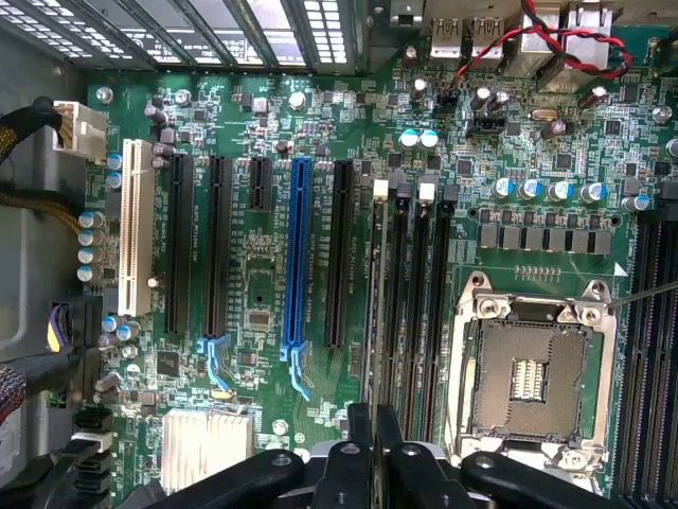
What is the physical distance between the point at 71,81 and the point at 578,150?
0.254m

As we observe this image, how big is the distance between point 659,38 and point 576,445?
7.54 inches

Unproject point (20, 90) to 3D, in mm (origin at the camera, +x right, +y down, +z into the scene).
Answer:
(-142, -76, 185)

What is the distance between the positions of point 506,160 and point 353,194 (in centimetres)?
7.6

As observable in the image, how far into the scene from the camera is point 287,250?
210mm

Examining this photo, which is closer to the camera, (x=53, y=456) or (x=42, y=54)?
(x=42, y=54)

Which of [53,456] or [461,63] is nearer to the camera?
[461,63]

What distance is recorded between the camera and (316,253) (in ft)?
0.687

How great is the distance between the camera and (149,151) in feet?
0.666

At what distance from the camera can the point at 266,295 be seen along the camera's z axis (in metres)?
0.213

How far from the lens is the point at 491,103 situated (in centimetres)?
19.2

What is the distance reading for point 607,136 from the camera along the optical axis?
195 mm

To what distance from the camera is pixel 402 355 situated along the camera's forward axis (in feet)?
0.679

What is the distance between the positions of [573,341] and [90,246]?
24.6 cm

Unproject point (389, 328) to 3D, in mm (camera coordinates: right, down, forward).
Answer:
(25, 34, 206)

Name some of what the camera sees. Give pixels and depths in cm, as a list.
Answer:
- ram (374, 297): 20.7 cm
- empty processor socket (530, 376): 20.3 cm

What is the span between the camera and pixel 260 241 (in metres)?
0.212
